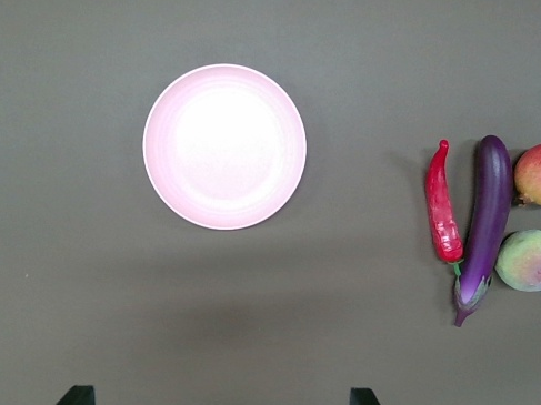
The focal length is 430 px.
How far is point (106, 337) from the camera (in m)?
0.587
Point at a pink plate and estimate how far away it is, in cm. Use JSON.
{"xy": [224, 147], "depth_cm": 53.9}
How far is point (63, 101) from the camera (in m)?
0.532
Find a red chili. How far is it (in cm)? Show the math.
Location: (441, 204)
Endpoints: (434, 153), (449, 263)
Span in the image = sqrt((449 - 434)^2 + (263 - 153)^2) = 111 px
Actual span ≈ 14.5 cm
Distance from the camera = focal length * actual span / span in the image = 430 * 14.5 / 111 = 56.2 cm
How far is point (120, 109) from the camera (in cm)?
53.5
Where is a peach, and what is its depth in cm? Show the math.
Location: (532, 260)
Endpoints: (532, 230), (532, 291)
Span in the image = 291 - 230 = 61 px
Actual span ≈ 7.6 cm
Distance from the camera = focal length * actual span / span in the image = 430 * 7.6 / 61 = 53.6 cm
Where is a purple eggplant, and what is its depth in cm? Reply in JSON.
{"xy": [487, 219], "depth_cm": 53.5}
